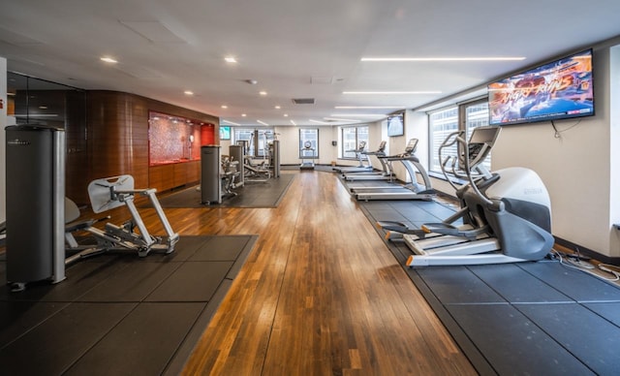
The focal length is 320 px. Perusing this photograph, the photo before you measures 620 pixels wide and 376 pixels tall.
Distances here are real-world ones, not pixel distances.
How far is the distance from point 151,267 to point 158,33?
8.18 feet

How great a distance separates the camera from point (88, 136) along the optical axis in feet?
22.5

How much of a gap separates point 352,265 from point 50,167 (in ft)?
9.62

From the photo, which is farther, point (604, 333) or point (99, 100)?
point (99, 100)

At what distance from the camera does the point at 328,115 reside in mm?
11898

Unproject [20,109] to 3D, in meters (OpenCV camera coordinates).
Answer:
(-5.11, -1.40, 5.57)

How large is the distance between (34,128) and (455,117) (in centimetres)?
806

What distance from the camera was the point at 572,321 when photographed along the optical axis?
224cm

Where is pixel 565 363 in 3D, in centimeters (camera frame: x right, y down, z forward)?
(145, 100, 180)

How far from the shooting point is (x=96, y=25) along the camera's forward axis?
322 cm

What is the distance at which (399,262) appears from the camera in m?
3.44

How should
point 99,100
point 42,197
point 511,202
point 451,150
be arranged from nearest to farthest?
1. point 42,197
2. point 511,202
3. point 99,100
4. point 451,150

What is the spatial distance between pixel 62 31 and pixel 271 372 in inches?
158

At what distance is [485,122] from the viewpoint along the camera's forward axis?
6547 mm

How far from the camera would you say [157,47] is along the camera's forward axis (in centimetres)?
385

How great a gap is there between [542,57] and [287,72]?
3.56m

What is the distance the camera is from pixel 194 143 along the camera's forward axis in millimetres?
11125

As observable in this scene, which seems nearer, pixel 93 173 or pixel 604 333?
pixel 604 333

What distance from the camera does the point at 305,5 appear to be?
275 centimetres

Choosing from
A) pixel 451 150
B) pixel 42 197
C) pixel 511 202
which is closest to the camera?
pixel 42 197

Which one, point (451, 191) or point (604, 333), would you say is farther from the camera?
point (451, 191)

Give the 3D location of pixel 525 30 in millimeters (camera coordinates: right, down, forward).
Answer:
(2216, -1618, 3242)

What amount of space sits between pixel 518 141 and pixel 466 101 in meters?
2.64
